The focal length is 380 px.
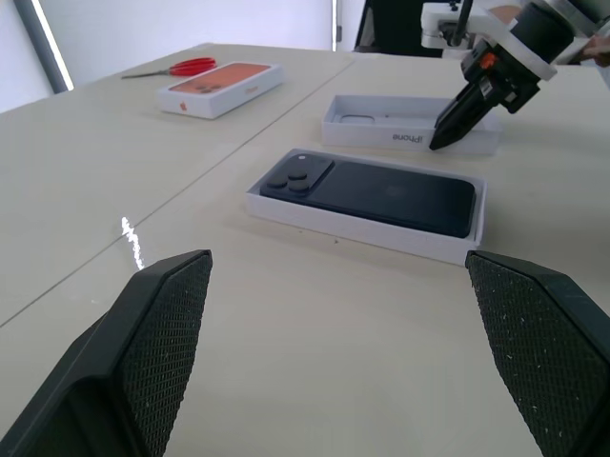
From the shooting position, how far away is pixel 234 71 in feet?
1.835

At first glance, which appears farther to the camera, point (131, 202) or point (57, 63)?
point (57, 63)

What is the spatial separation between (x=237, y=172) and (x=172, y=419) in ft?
1.020

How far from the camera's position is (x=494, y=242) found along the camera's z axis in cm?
26.7

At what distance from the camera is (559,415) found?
0.066 metres

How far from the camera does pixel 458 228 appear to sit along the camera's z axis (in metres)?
0.250

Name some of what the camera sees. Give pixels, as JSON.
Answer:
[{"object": "lid", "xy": [367, 123]}]

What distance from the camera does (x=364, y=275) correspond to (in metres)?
0.247

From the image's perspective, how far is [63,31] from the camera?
0.881 meters

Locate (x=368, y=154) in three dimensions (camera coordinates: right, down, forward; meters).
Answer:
(0.065, -0.079, 0.388)

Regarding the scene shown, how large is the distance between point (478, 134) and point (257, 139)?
0.766ft

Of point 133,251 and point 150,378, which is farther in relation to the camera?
point 133,251

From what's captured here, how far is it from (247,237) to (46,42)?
90.0 centimetres

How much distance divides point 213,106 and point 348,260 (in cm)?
31.6

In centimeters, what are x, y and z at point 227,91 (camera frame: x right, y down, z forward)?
(-10.2, -18.3, 49.2)

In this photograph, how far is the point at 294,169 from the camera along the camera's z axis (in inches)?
12.43

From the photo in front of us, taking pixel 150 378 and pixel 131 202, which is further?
pixel 131 202

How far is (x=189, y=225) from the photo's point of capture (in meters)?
0.302
